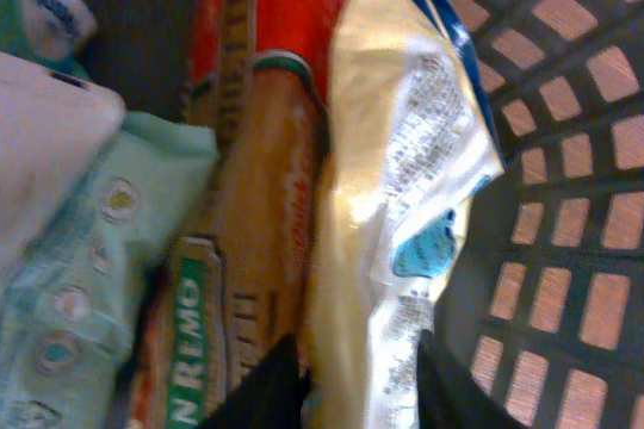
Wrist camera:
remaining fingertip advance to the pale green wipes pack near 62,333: 0.019 m
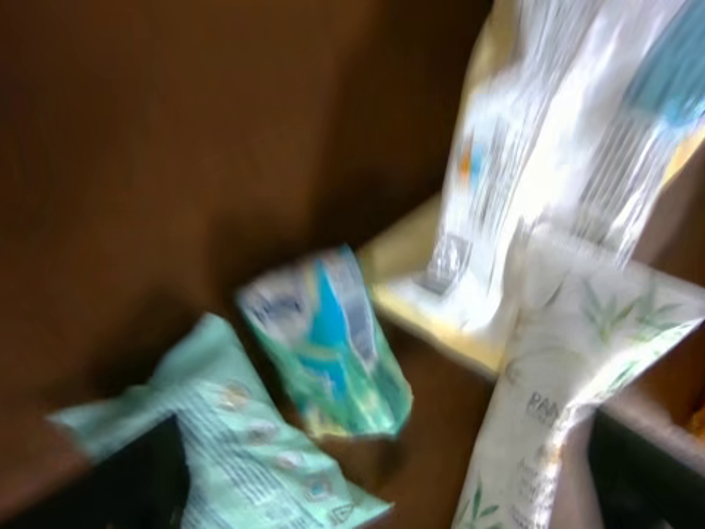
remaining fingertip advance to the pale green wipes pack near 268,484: 0.067 m
